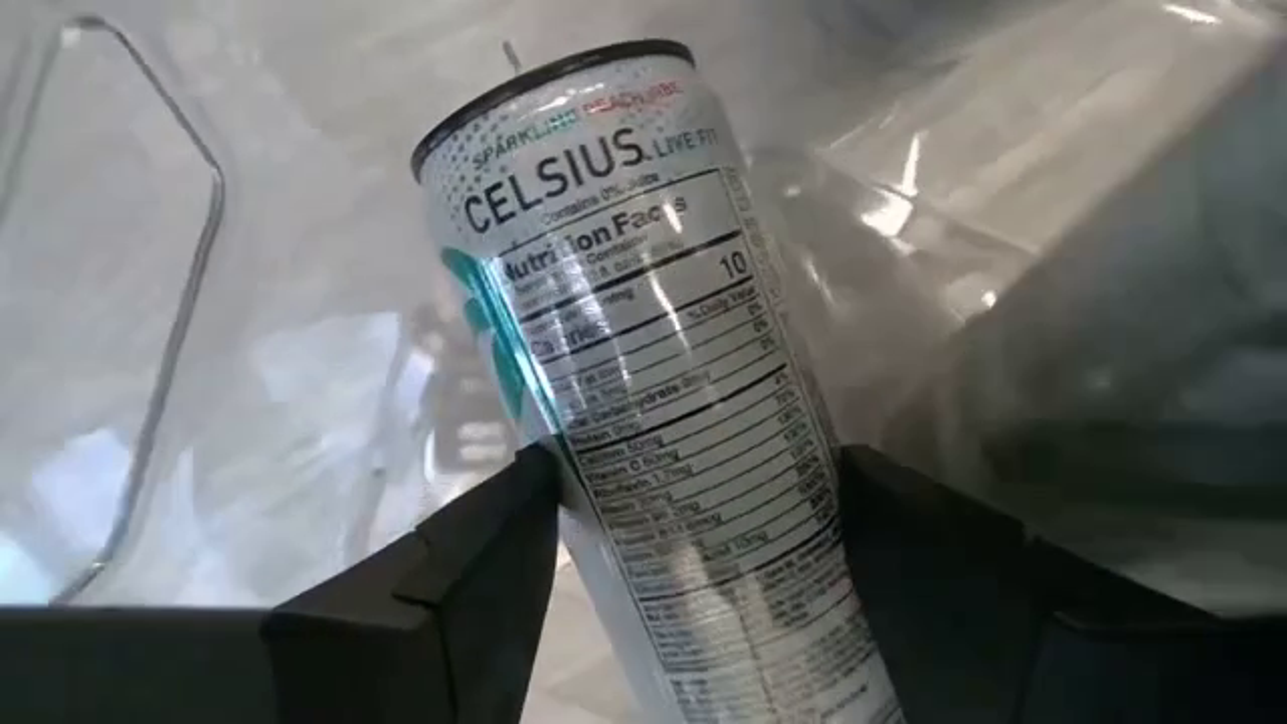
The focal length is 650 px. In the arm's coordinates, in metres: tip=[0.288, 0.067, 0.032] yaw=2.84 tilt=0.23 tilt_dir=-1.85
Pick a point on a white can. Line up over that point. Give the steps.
White can: at (642, 383)
Going straight down, the gripper lands at: (708, 482)
Error right in the picture ≈ -0.010 m
Error up in the picture ≈ 0.020 m
Picture right, in the arm's axes = (cos(yaw), sin(yaw)) = (cos(2.84), sin(2.84)) = (-0.955, 0.297)
Picture up, in the arm's axes = (-sin(yaw), cos(yaw)) = (-0.297, -0.955)
Move = error right × picture right + error up × picture up = -0.010 × (-0.955, 0.297) + 0.020 × (-0.297, -0.955) = (0.004, -0.022) m
New position = tip + move = (0.288, 0.067) + (0.004, -0.022) = (0.292, 0.045) m
Distance to move = √(0.004² + (-0.022)²) = 0.022 m
Lined up already (within 0.02 m)? 0.022 ≥ 0.02, so no
